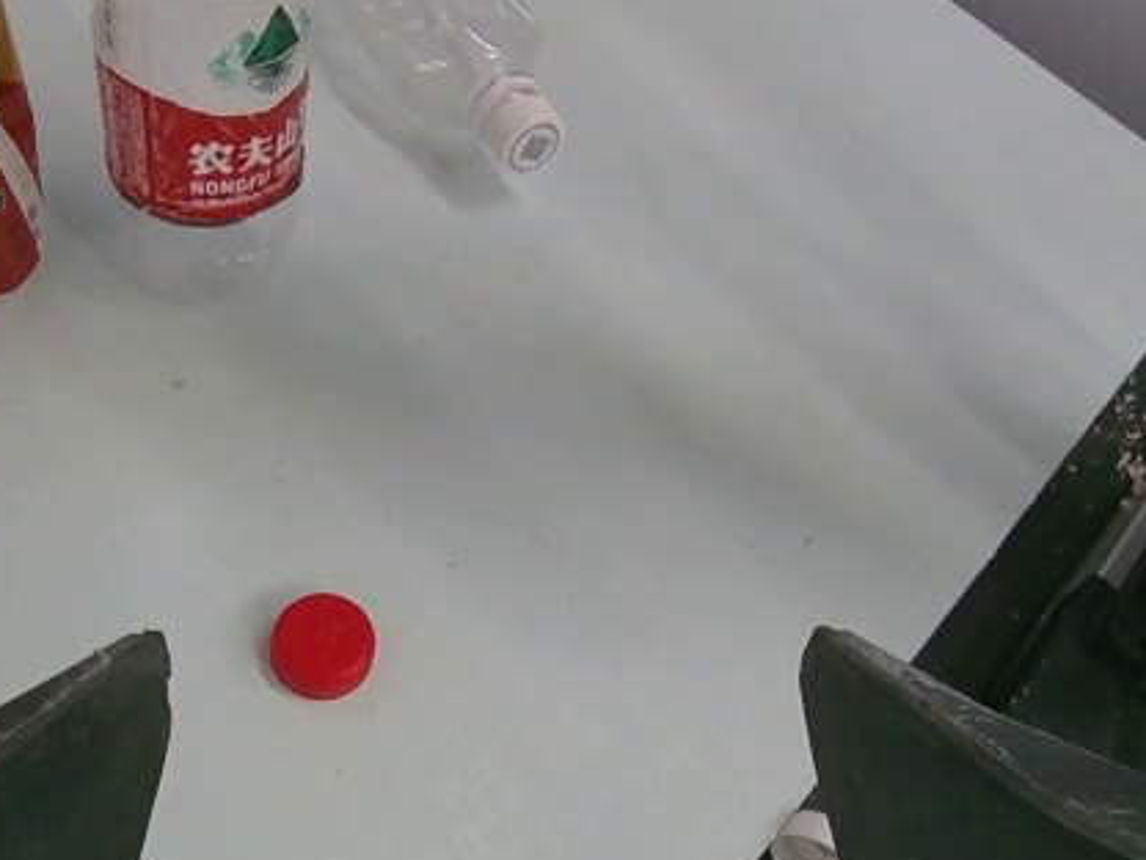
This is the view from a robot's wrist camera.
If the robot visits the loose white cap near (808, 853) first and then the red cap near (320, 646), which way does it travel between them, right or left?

Left

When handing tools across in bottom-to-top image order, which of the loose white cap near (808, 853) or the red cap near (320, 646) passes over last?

The red cap

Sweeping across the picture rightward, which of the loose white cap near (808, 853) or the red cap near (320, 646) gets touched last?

The loose white cap

